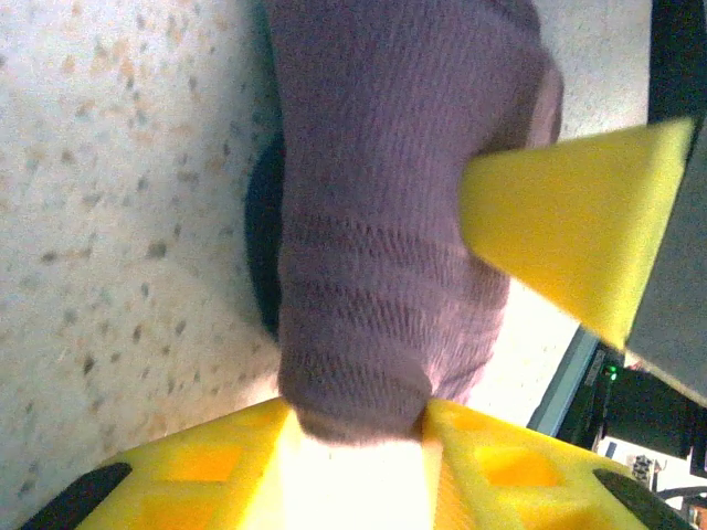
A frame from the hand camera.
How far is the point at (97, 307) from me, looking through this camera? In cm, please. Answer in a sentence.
The distance from the camera to the point at (97, 307) is 7.4 cm.
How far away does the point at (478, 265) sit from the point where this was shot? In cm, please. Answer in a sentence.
Measured from the camera, the point at (478, 265) is 9.2 cm away.
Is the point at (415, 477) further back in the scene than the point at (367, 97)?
Yes
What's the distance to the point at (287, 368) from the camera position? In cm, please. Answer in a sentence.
The point at (287, 368) sits 8.4 cm from the camera.
